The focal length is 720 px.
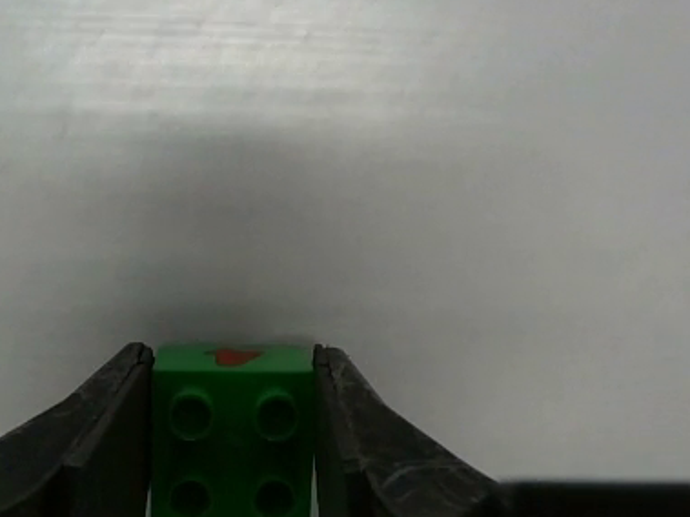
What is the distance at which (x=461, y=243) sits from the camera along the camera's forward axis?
0.158 metres

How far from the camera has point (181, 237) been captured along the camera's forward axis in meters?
0.148

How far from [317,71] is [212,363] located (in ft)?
0.205

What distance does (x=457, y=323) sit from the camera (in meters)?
0.161

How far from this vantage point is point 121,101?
142 millimetres

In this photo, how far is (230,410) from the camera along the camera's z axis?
0.427 feet

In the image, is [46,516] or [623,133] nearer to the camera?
[46,516]

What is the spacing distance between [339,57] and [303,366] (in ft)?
0.207

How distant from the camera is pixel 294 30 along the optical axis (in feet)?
0.477

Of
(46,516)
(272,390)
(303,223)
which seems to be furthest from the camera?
(303,223)

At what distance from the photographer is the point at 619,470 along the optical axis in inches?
6.81

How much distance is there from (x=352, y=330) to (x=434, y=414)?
0.090ft

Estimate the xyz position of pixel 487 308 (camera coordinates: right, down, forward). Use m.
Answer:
(0.031, 0.011, 0.161)

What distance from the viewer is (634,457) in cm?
17.3

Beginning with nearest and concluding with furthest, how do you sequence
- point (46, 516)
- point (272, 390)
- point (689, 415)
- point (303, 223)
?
point (46, 516) → point (272, 390) → point (303, 223) → point (689, 415)

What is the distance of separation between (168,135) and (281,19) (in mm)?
33

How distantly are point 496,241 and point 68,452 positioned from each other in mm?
104

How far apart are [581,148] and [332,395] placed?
83 millimetres

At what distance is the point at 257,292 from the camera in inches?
6.01

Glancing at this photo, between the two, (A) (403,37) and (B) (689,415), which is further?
(B) (689,415)

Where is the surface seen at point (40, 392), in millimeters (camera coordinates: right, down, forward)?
(-66, 29, 148)

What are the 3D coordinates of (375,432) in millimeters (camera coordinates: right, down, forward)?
(4, 23, 96)
